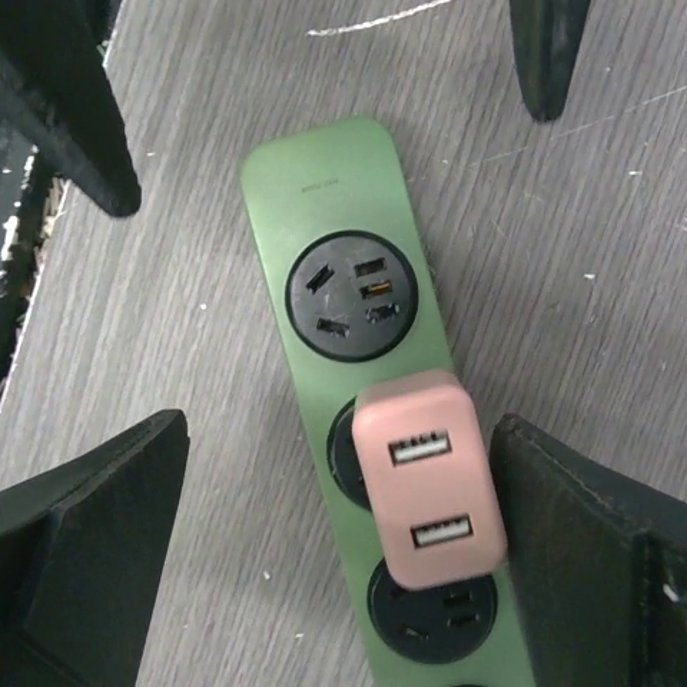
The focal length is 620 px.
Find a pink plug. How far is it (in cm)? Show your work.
Pixel: (422, 457)
Endpoints: (368, 494), (486, 465)
Size in the image = sqrt((486 - 368)**2 + (494 - 465)**2) = 122 px
Physical size ~ 2.5 cm
Depth = focal length * physical size / size in the image = 620 * 2.5 / 122 = 12.7 cm
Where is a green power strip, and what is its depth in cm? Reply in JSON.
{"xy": [321, 178], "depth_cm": 17.1}
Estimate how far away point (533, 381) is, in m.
0.198
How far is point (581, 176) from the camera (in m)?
0.193
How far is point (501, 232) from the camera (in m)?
0.196
